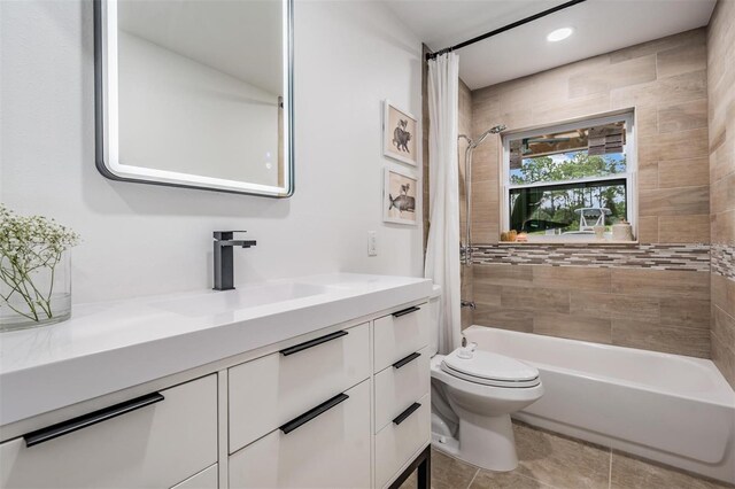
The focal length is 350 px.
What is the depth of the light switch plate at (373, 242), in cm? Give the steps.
Edges: (372, 230), (372, 256)
Real size ≈ 14.2 cm
Size in the image = 256 - 230 = 26 px
Distance = focal length · real size / size in the image = 350 · 14.2 / 26 = 191.2 cm
